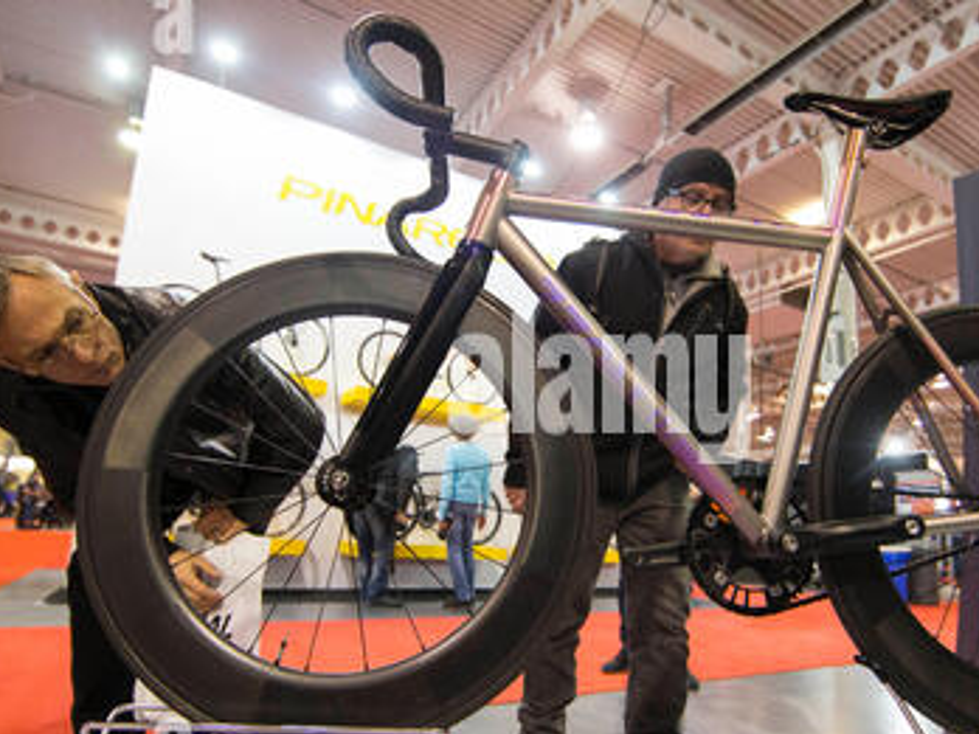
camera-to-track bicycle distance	103.4 cm.
